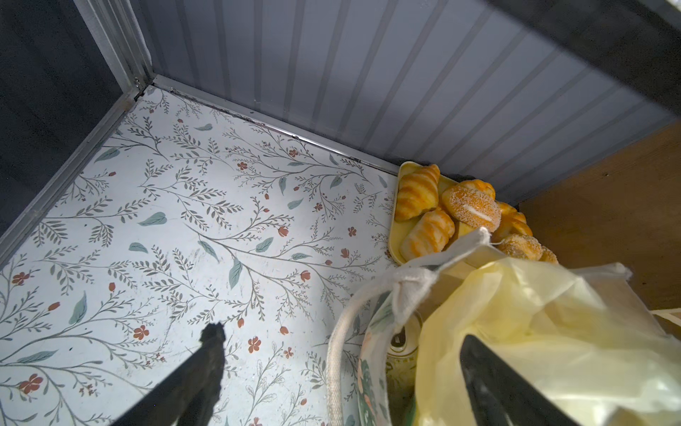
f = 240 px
farther target (pixel [422, 125], pixel [199, 308])	Pixel [422, 125].
farther target (pixel [407, 239], pixel [380, 194])	Pixel [380, 194].
farther target (pixel [562, 16], pixel [325, 120])	Pixel [325, 120].
depth at pixel [437, 206]	45.8 cm.
